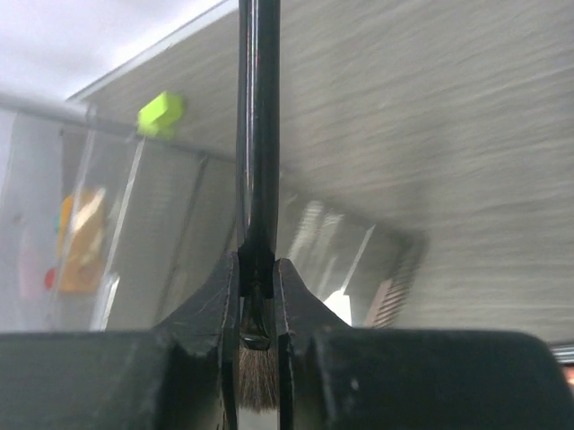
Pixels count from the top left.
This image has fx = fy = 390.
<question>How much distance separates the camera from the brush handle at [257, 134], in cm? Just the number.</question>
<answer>12.1</answer>
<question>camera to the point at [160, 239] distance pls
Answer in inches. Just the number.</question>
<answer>10.2</answer>
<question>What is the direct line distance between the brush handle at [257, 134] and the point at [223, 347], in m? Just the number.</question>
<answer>0.070</answer>
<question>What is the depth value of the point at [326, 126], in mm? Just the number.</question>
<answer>338</answer>
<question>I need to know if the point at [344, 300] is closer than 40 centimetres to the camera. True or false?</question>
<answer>True.</answer>
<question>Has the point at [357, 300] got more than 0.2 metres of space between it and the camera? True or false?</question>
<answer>True.</answer>
